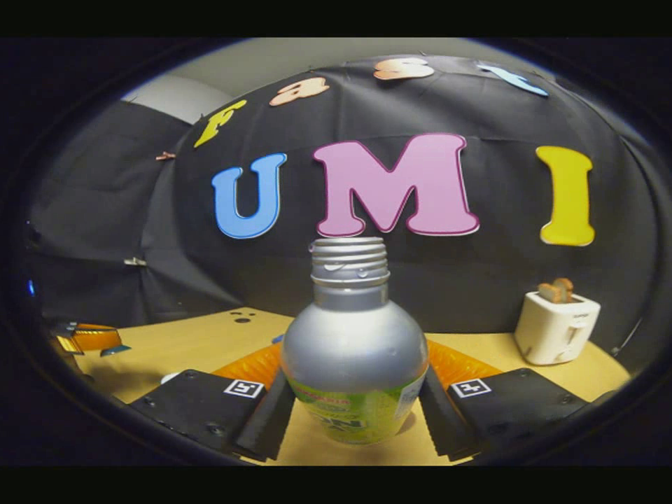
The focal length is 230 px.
Input: From the camera, how far is pixel x=438, y=160?
Output: 44.5 centimeters from the camera.
Input: Please compute the straight-line distance between pixel x=309, y=138 and pixel x=438, y=160.
Output: Approximately 34.9 centimeters.
Input: What distance separates pixel x=457, y=156 from the camera?
Output: Roughly 42.5 centimeters.
Input: What's the 3D distance pixel x=449, y=368 to pixel x=225, y=302?
Output: They're about 86.8 centimeters apart.
Input: Is the camera closer to pixel x=340, y=225 than to pixel x=472, y=171? Answer yes or no.
Output: No.
Input: What is the depth value of pixel x=449, y=368?
Output: I'd estimate 9.0 centimeters.
